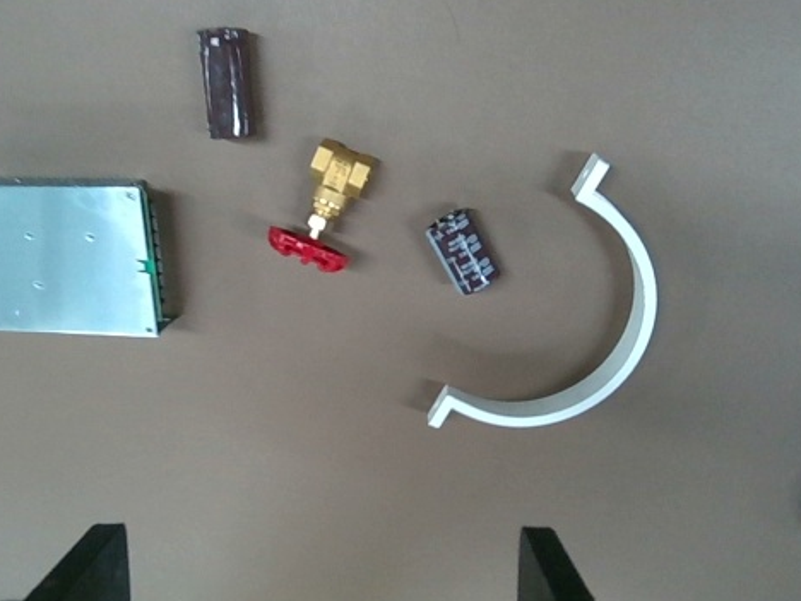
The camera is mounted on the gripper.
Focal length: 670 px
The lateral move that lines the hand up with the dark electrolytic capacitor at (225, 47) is 70 mm left.
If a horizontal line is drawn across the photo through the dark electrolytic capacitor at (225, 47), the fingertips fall below it.
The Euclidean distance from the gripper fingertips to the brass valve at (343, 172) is 273 mm.
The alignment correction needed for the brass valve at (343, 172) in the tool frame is 3 mm left and 125 mm up.
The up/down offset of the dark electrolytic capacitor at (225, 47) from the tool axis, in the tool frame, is 195 mm up.
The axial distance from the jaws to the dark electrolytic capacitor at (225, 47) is 233 mm.
